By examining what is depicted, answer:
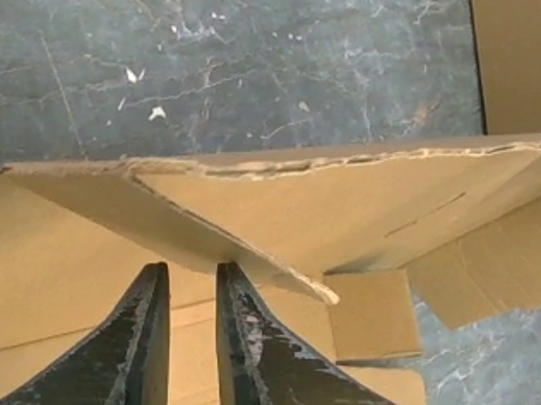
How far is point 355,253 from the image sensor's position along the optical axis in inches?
15.18

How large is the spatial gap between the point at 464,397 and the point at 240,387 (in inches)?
18.89

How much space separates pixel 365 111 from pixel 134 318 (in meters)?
0.389

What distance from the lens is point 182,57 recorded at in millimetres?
382

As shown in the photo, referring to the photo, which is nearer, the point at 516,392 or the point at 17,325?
the point at 17,325

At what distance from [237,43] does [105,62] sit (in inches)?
3.63

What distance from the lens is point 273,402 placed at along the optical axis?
0.254 feet

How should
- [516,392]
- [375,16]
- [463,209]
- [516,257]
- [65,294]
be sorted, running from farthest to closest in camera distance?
[516,392]
[375,16]
[516,257]
[463,209]
[65,294]

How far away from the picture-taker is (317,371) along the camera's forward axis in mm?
89

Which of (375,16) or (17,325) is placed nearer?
(17,325)

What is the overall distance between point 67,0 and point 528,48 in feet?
1.180

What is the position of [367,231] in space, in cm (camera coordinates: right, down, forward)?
(4.8, 1.5, 34.7)

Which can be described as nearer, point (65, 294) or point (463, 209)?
point (65, 294)

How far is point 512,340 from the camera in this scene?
571mm

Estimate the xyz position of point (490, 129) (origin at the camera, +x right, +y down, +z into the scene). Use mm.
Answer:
(177, -60, 563)

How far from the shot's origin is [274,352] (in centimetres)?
9.5

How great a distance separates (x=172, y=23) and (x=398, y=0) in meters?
0.206

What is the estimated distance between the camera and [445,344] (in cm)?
51.5

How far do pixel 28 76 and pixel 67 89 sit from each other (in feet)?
0.070

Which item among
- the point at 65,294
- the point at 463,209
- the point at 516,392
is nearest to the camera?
the point at 65,294

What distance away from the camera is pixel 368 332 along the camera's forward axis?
16.52 inches

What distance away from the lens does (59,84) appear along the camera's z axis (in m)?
0.332

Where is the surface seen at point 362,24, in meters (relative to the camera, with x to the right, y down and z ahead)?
(0.064, -0.127, 0.483)
